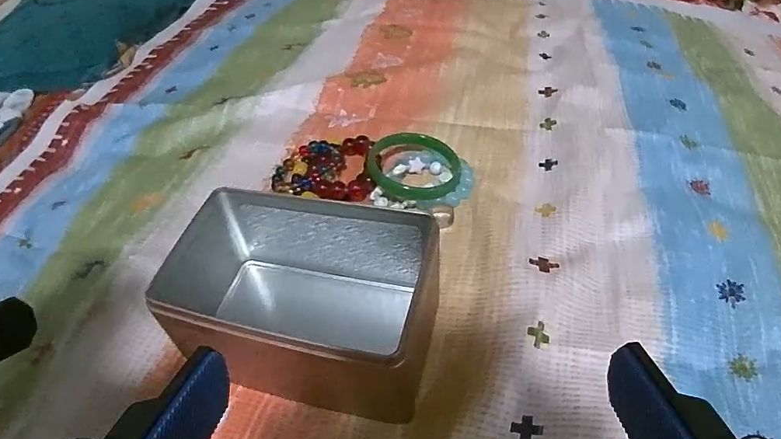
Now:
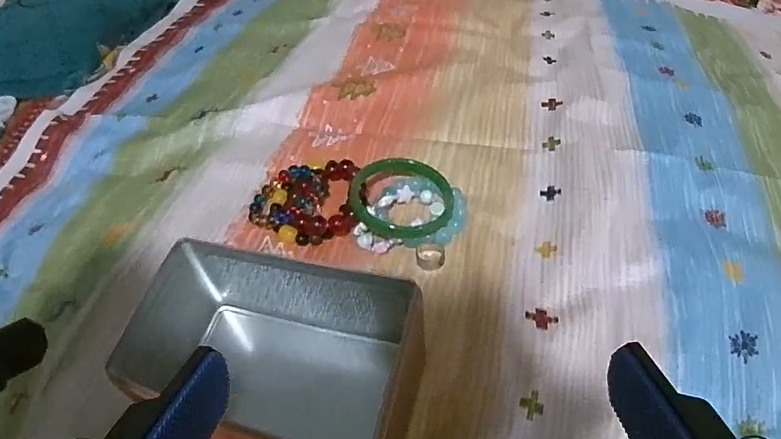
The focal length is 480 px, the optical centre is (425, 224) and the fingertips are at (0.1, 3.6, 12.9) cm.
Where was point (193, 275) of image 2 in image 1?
[225, 225]
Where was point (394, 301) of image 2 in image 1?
[413, 240]
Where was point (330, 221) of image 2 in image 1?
[349, 186]
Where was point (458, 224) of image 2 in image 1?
[465, 189]
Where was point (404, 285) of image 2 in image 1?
[424, 220]
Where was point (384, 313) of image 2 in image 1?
[402, 255]
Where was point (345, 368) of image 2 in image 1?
[364, 307]
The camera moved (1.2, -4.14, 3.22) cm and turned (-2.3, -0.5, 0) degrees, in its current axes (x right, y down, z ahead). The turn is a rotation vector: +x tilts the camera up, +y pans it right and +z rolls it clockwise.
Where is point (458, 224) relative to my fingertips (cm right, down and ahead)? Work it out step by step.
Same point in image 1: (465, 189)
Lens distortion: small
Without the rotation = (465, 189) rotated by (2.3, 0.5, 0) degrees = (469, 170)
Disparity in y = 170 - 224 = -54 px
Pixels from centre = 170 - 224 = -54 px
Depth = (focal length · move down - pixels from centre · move ahead) / disparity = (480 · (-4.14) - (-54) · 3.22) / (-54) = (-1987.2 - (-173.88)) / (-54) = -1813.32 / (-54) = 33.6 cm
Right of the camera = (x - centre x) · depth / focal length = (458 - 425) · 33.6 / 480 = 2.3 cm
Down from the camera = (y - centre y) · depth / focal length = (224 - 224) · 33.6 / 480 = 0.0 cm
From the fingertips = (right, down, depth) - fingertips = (2.3, 0.0, 33.6) - (0.1, 3.6, 12.9) = (2.2, -3.6, 20.7) cm
Would closing now pinch that exact spot? no
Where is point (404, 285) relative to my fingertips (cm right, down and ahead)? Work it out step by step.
Same point in image 1: (424, 220)
Lens distortion: small
Without the rotation = (424, 220) rotated by (2.3, 0.5, 0) degrees = (428, 201)
Disparity in y = 201 - 285 = -84 px
Pixels from centre = 201 - 224 = -23 px
Depth = (focal length · move down - pixels from centre · move ahead) / disparity = (480 · (-4.14) - (-23) · 3.22) / (-84) = (-1987.2 - (-74.06)) / (-84) = -1913.14 / (-84) = 22.8 cm
Right of the camera = (x - centre x) · depth / focal length = (404 - 425) · 22.8 / 480 = -1.0 cm
Down from the camera = (y - centre y) · depth / focal length = (285 - 224) · 22.8 / 480 = 2.9 cm
From the fingertips = (right, down, depth) - fingertips = (-1.0, 2.9, 22.8) - (0.1, 3.6, 12.9) = (-1.1, -0.7, 9.9) cm
Would closing now pinch that exact spot? no
